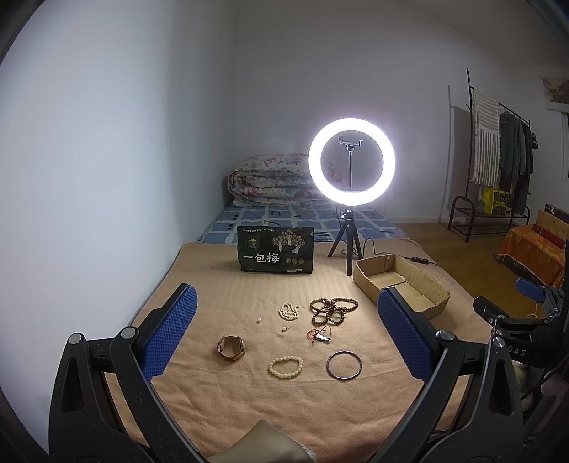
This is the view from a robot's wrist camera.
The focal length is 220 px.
farther item, point [358, 166] vs point [443, 253]:
point [358, 166]
measured distance point [251, 51] to point [443, 253]:
231 cm
camera range to point [251, 51]:
144 cm
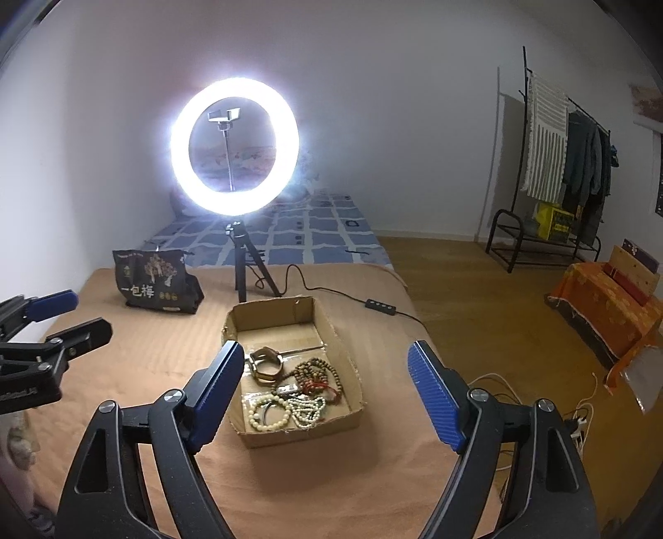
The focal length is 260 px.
farther item, point [149, 392] vs point [535, 183]:
point [535, 183]
measured distance point [313, 361] to point [149, 392]:
29 cm
camera range to point [376, 459]:
27 cm
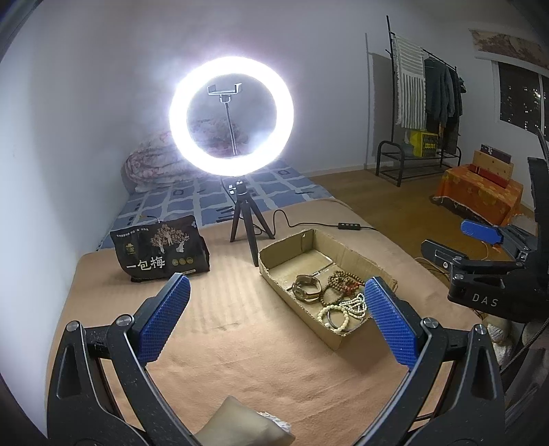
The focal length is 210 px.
farther item, point [411, 209] vs point [398, 136]:
point [398, 136]
measured distance point [411, 209] to point [332, 345]:
142 cm
camera range to point [450, 237]:
100 cm
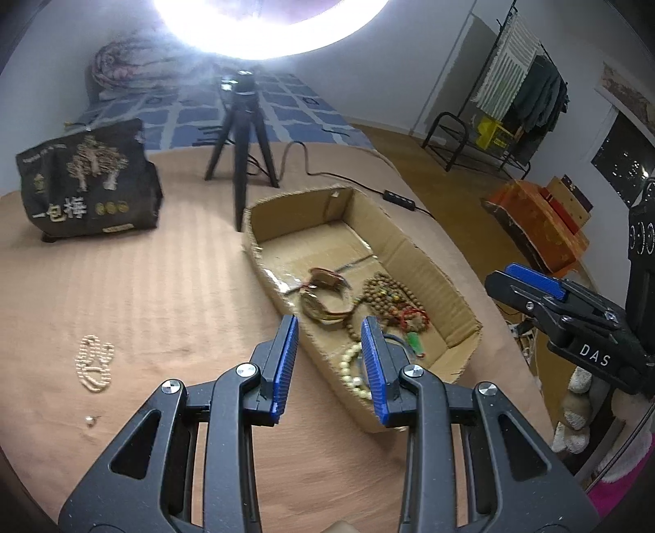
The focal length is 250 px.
farther item, point [120, 288] vs point [407, 410]:
point [120, 288]
measured distance point [367, 142] to point [385, 108]:
131 cm
camera range to point [211, 306]:
24 cm
